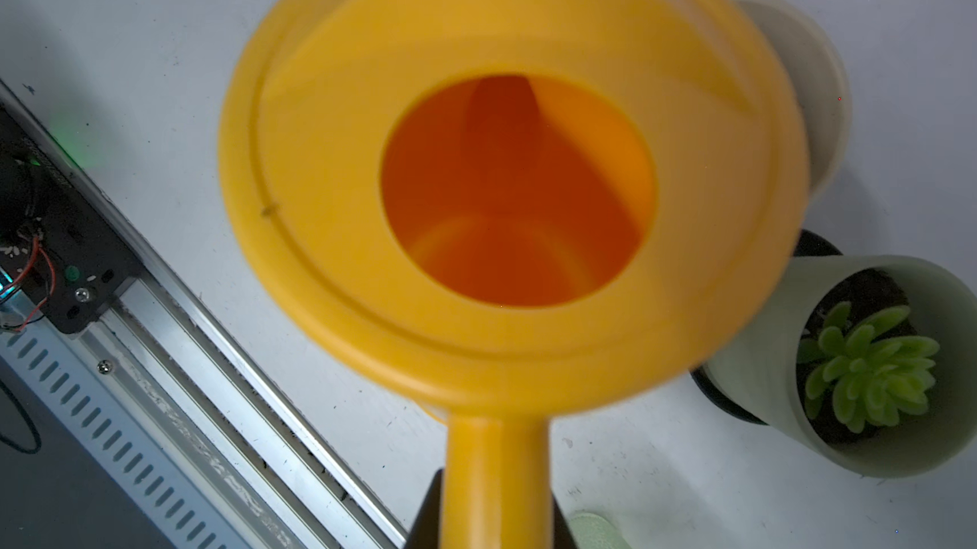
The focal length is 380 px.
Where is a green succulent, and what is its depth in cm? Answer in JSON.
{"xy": [876, 377], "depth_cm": 18.6}
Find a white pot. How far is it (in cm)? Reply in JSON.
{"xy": [750, 369], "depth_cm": 21.2}
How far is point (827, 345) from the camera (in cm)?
19.3
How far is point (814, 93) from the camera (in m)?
0.190
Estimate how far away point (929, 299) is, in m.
0.193
